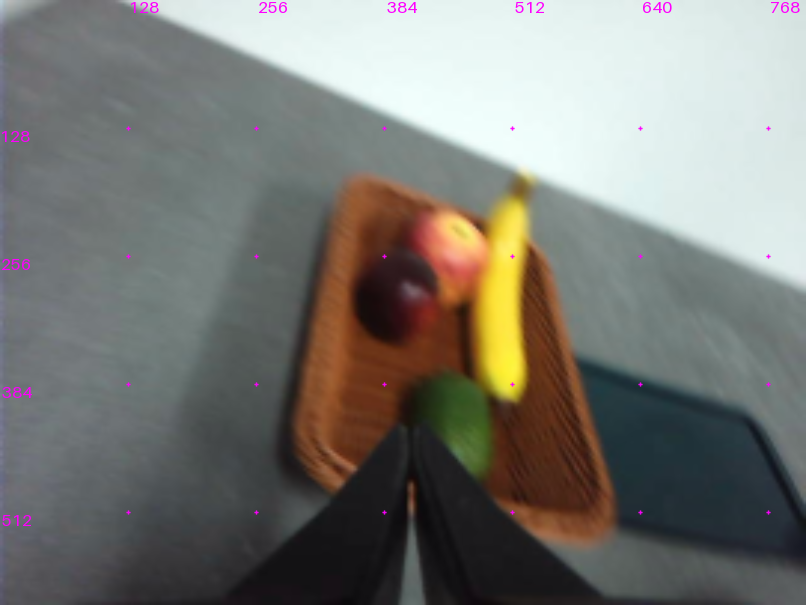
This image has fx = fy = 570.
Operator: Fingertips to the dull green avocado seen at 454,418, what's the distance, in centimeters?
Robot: roughly 21.4 centimetres
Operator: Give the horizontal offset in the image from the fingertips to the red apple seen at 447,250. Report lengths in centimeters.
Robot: 2.6 centimetres right
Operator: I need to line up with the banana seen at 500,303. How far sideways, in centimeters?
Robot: 6.9 centimetres right
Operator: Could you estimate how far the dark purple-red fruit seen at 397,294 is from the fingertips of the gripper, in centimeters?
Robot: roughly 27.4 centimetres
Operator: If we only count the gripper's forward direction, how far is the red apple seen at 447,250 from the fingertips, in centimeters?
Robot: roughly 31.7 centimetres
